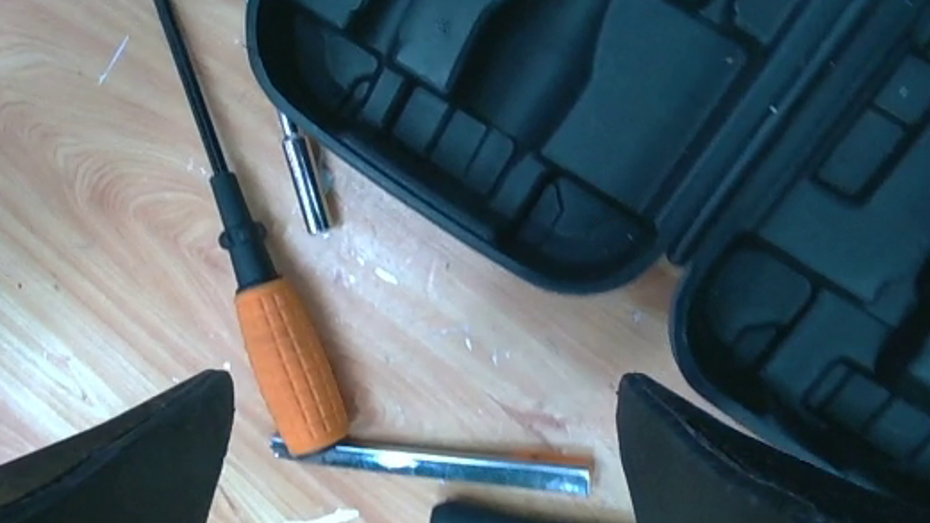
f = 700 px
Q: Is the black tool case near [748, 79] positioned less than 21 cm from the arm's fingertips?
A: Yes.
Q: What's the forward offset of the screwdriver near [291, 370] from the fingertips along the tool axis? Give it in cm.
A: 5.6 cm.
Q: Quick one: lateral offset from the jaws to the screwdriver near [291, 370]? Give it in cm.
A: Left: 4.9 cm.
